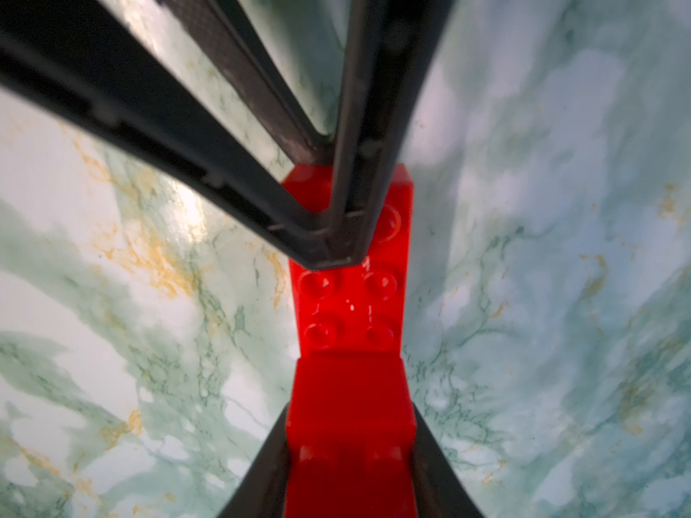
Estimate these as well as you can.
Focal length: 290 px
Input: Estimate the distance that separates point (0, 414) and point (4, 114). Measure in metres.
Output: About 0.148 metres apart.
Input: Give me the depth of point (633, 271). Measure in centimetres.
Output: Close to 13.1 centimetres.
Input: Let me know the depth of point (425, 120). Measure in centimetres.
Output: About 9.9 centimetres.
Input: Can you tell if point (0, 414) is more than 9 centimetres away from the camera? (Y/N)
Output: Y
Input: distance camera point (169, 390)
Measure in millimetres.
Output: 146 millimetres.
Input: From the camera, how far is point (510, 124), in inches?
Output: 4.0 inches from the camera.
